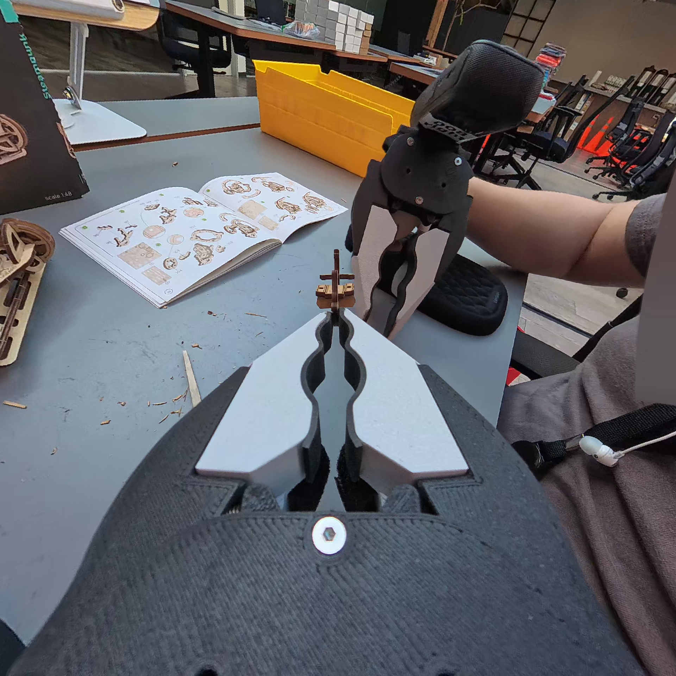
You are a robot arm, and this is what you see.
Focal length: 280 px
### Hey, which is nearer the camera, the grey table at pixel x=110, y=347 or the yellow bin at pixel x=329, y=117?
The grey table

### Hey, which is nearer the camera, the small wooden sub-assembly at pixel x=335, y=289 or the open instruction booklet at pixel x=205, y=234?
The small wooden sub-assembly

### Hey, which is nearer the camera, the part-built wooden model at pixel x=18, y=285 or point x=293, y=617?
Point x=293, y=617

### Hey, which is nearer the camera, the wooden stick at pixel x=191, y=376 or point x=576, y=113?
The wooden stick at pixel x=191, y=376

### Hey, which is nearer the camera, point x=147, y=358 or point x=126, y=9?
Point x=147, y=358

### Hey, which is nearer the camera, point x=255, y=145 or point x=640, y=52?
Point x=255, y=145

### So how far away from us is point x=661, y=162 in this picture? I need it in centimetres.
Approx. 293.7 cm

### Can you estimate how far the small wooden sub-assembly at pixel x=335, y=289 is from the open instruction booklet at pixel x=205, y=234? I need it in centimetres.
Approx. 20.8 cm

